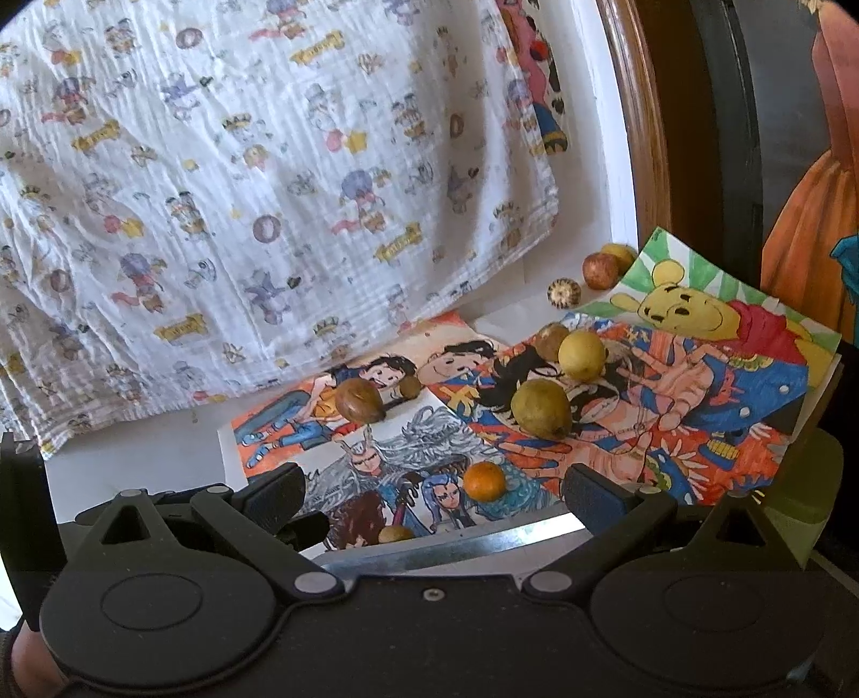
Which lies at a shorter distance from the camera: the printed white cloth at (x=240, y=192) or the brown round fruit at (x=601, y=267)? -> the printed white cloth
Which lies at a shorter distance from the camera: the large brown oval fruit at (x=356, y=396) or the orange fruit at (x=484, y=483)? -> the orange fruit
In the real world, how wide is the large brown oval fruit at (x=356, y=396) in cm? -> roughly 5.4 centimeters
Measure the width of the orange fruit at (x=484, y=483) from the image. (Unit: cm) -> roughly 3.6 centimeters
Tell me the distance from the viewpoint to the green-yellow pear-shaped fruit at (x=541, y=406). (Unit: cm) -> roughly 35.8 centimeters
